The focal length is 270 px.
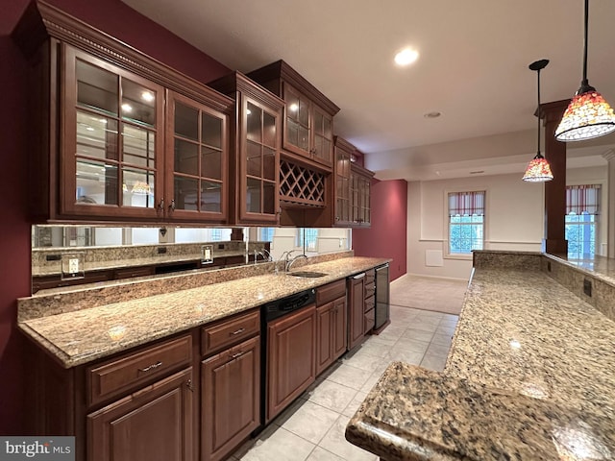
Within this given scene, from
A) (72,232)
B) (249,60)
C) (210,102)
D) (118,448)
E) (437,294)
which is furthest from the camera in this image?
(437,294)

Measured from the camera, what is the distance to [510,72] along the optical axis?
7.91 ft

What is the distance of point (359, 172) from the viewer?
152 inches

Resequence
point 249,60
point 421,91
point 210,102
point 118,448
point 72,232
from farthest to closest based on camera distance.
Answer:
point 421,91 > point 249,60 > point 210,102 > point 72,232 > point 118,448

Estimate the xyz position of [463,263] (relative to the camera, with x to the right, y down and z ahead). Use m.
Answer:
(4.00, 0.85, 6.88)

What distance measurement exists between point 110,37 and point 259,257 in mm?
1875

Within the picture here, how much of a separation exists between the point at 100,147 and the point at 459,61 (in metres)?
2.70

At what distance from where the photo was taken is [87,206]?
4.23ft

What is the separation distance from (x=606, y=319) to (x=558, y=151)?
2.49m

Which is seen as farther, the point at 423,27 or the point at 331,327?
the point at 331,327

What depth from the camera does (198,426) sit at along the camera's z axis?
135 centimetres

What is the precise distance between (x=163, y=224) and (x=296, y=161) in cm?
143

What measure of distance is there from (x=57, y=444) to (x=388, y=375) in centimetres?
133

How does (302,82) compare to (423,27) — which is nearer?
(423,27)

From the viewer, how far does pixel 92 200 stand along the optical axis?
131cm

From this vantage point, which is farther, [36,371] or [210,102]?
[210,102]

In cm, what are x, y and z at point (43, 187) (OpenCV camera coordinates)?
(-120, -19, 122)

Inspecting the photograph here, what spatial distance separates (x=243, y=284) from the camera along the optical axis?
215cm

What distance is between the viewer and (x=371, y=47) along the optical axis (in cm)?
209

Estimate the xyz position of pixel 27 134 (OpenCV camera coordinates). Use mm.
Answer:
(-1399, -478, 1340)

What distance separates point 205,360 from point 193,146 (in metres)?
1.30

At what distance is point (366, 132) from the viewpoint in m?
3.90

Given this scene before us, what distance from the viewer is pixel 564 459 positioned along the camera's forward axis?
38cm
